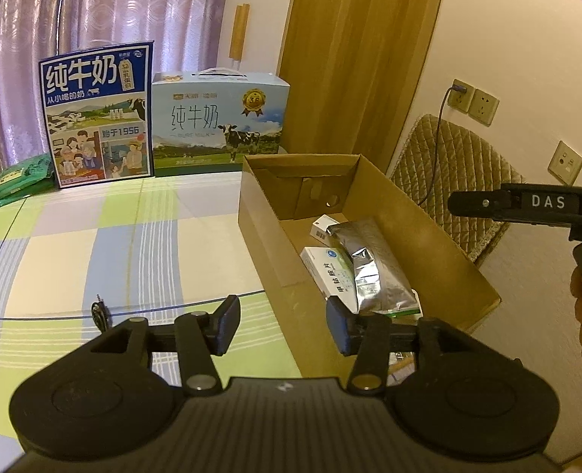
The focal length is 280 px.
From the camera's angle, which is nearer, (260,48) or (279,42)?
(279,42)

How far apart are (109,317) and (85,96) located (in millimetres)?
388

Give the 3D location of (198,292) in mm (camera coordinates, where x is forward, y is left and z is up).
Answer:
(362, 125, -76)

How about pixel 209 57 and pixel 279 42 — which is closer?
pixel 279 42

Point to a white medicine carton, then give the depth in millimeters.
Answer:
(327,269), 387 millimeters

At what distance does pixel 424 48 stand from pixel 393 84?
18.6 centimetres

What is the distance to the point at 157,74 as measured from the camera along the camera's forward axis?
46.5cm

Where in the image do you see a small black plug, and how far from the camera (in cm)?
(98, 312), 28.7 cm

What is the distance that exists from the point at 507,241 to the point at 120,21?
177.0 centimetres

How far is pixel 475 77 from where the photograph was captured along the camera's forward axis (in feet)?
1.976

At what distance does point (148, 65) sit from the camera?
38.6 cm

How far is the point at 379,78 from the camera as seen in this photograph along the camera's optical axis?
2.421 feet

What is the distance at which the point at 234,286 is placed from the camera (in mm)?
382

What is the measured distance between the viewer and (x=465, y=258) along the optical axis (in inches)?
12.19

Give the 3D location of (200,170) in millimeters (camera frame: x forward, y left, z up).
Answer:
(570, 192, 141)

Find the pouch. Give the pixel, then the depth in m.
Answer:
(374, 267), 0.354 m

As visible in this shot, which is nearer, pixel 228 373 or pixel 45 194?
pixel 228 373

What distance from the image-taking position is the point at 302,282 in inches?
10.11

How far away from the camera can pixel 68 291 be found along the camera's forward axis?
11.94 inches

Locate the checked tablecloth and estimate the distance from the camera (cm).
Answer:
(98, 237), 38.9 cm

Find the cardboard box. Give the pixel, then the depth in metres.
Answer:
(264, 241), 0.344 metres

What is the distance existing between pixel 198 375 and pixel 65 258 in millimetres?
431
